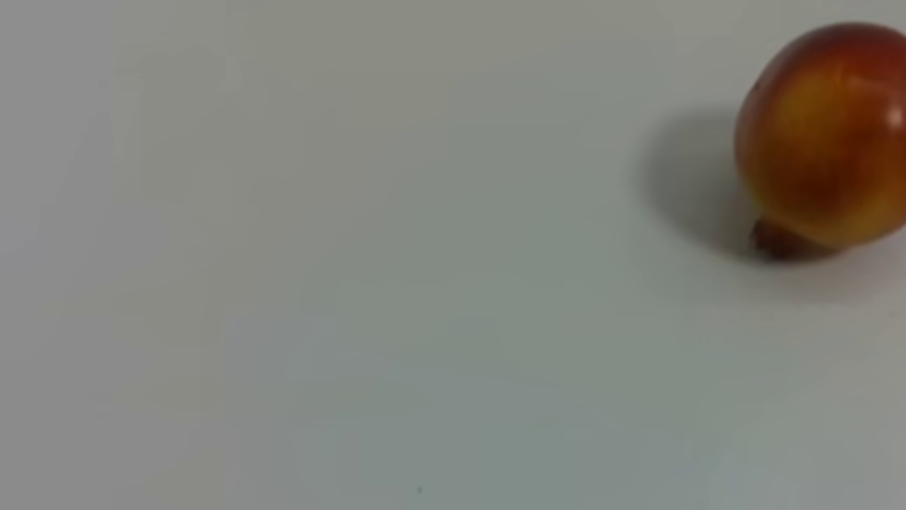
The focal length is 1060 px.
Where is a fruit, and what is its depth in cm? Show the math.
Position in the image: (847, 129)
Opposite edges: (820, 28), (871, 240)
Size in the image = sqrt((871 - 820)^2 + (240 - 28)^2) = 218 px
Physical size: about 7.6 cm
Distance from the camera = focal length * physical size / size in the image = 1060 * 7.6 / 218 = 37.0 cm
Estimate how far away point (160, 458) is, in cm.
36.8
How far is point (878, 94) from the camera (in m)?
0.355
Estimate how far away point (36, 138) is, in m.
0.437
